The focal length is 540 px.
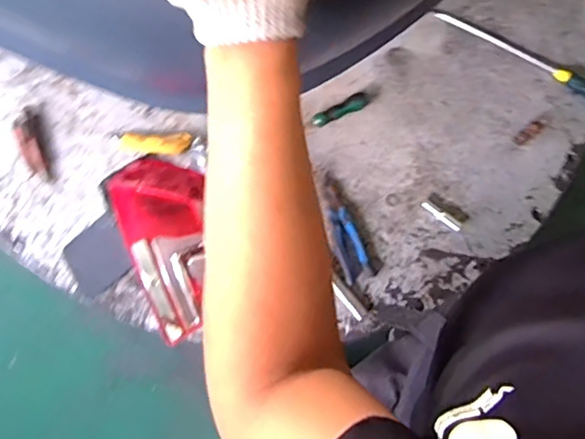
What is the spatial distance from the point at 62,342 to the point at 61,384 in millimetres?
114

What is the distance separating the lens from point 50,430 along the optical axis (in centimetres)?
155.2

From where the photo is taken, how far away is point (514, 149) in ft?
3.43

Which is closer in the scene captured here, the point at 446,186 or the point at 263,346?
the point at 263,346

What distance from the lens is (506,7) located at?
1114 mm

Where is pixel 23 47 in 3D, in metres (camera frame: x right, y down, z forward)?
(-0.321, -0.206, 0.624)

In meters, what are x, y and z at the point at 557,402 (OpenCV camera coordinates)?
(0.111, 0.076, 0.238)

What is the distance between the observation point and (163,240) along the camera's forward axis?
86.4cm

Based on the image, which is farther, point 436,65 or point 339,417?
point 436,65

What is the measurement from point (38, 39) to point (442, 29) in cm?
80.1

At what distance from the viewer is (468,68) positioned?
1.08m

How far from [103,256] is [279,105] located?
73.1cm

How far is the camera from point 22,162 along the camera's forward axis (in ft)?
3.17

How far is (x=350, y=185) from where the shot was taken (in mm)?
1020

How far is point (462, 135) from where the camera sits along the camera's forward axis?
3.442ft

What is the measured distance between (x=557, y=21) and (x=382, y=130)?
0.47 m

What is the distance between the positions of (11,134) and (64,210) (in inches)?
7.21

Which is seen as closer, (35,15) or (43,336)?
(35,15)

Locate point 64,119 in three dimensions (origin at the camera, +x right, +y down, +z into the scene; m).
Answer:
(-0.433, -0.191, 1.006)

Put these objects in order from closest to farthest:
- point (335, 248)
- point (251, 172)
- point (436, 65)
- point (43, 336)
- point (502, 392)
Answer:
point (502, 392), point (251, 172), point (335, 248), point (436, 65), point (43, 336)

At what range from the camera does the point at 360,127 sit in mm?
1029

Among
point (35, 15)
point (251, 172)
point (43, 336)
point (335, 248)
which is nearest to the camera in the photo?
point (251, 172)

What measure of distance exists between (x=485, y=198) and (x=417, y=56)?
31.8 cm
